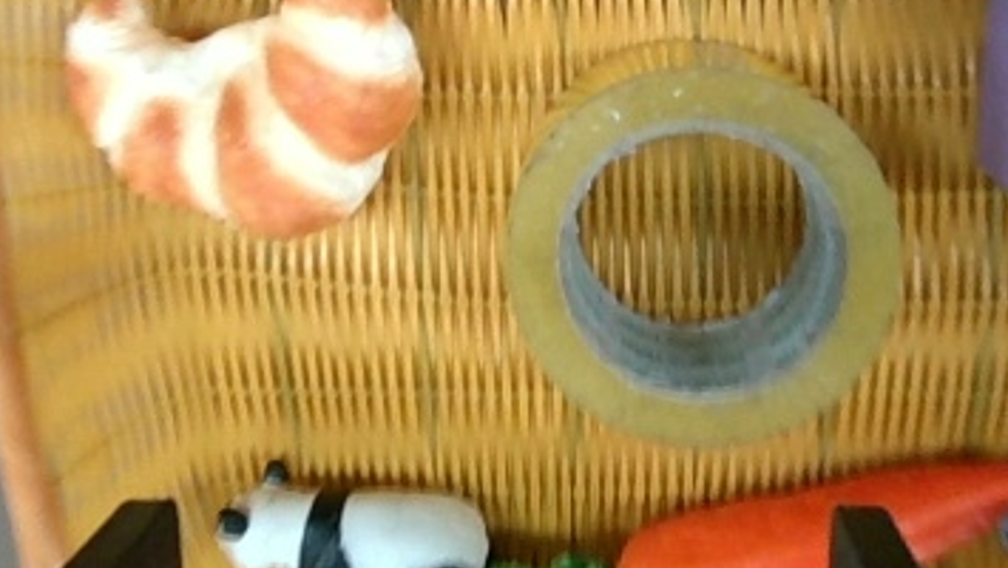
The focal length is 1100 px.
Going to the tape at (745, 376) after the croissant-like pastry at (259, 126), would the gripper head left or right?
[1] right [2] left
Answer:
[1]
If you stood in front of the camera looking at it, would the tape at (745, 376) be on your left?
[1] no [2] yes
Answer:
[2]
Which side of centre would the basket at (157, 347) appear on in a copy of this photo wrongly mirrored left-to-right twice, right or left?
[1] right [2] left
Answer:
[2]
